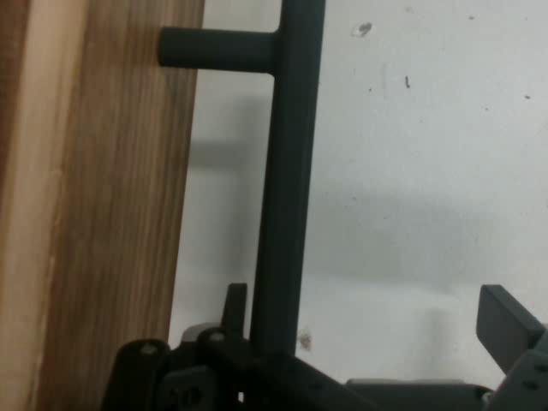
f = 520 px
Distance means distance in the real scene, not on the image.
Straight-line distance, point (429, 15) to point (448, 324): 0.14 m.
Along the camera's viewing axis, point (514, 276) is 0.23 m out.
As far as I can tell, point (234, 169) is 0.25 m from the camera.
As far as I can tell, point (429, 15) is 0.25 m from the camera.
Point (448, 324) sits 0.23 m from the camera.
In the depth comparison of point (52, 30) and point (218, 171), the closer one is point (52, 30).
